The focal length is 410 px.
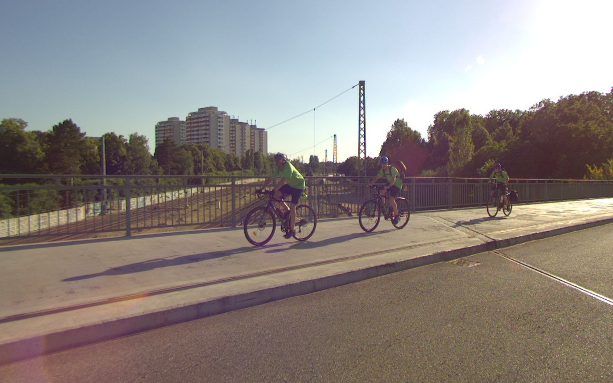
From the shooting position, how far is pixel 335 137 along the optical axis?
73.4 metres

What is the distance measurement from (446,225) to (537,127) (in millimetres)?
51019

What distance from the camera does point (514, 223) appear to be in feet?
36.5

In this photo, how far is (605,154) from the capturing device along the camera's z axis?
38.6 metres

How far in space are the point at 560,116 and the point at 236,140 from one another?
1600 inches

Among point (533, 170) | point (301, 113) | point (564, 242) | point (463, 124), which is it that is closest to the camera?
point (564, 242)

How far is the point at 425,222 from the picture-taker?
1088 centimetres

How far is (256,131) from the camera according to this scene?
91.6 feet

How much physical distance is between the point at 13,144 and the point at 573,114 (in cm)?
8761

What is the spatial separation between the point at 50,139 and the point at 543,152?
257 feet

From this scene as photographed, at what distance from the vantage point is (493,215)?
13.3 meters

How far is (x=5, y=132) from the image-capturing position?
72163mm

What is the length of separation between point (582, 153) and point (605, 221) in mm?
34538

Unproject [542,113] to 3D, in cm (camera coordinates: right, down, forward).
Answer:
(3084, -979, 5275)

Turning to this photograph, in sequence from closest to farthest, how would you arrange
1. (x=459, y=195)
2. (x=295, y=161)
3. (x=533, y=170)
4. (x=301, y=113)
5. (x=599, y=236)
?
(x=295, y=161) < (x=599, y=236) < (x=459, y=195) < (x=301, y=113) < (x=533, y=170)

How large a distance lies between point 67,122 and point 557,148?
7817cm

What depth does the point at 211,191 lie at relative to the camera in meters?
9.39

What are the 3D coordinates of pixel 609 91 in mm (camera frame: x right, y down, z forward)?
(56119, -17733, 74453)

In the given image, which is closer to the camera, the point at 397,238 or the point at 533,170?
the point at 397,238

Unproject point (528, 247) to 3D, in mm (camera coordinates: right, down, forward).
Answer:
(4717, 1134, 8683)

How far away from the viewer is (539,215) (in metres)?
13.6

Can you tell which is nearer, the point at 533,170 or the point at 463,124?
the point at 533,170

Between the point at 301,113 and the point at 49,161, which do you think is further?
the point at 49,161
